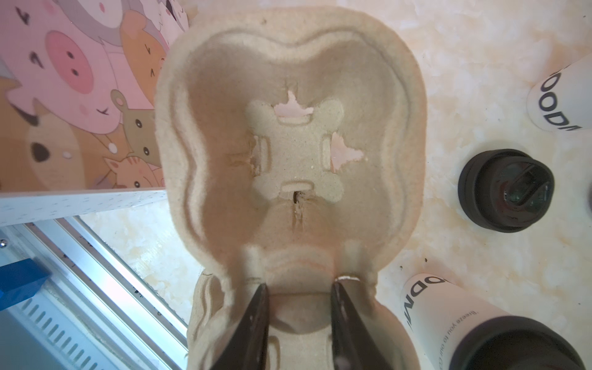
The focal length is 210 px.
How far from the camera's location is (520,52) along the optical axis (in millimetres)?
255

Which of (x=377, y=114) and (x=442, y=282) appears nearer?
(x=377, y=114)

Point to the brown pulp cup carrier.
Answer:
[287,127]

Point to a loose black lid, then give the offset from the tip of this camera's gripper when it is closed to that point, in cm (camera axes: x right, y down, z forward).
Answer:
(505, 189), offset (22.4, -3.6, 12.9)

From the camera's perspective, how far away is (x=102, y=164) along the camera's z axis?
0.104 m

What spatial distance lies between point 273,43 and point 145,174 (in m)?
0.113

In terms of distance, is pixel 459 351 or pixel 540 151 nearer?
pixel 459 351

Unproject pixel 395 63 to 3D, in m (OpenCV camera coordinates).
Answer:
(0.037, -0.040, 0.079)

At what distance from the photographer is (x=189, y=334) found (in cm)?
18.0

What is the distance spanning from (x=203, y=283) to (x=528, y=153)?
0.388 meters

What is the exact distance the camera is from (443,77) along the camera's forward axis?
25.6cm

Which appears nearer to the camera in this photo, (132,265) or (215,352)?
(215,352)

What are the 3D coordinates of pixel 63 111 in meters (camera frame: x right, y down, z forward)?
(-0.105, -0.027, 0.092)

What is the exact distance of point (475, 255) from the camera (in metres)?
0.251

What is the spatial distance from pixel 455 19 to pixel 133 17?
0.342 m

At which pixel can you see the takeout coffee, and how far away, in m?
(449, 320), 0.170 m

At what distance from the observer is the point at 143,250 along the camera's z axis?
257 millimetres

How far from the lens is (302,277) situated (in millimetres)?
92

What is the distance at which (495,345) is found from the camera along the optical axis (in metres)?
0.138

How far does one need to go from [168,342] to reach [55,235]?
18.9 cm
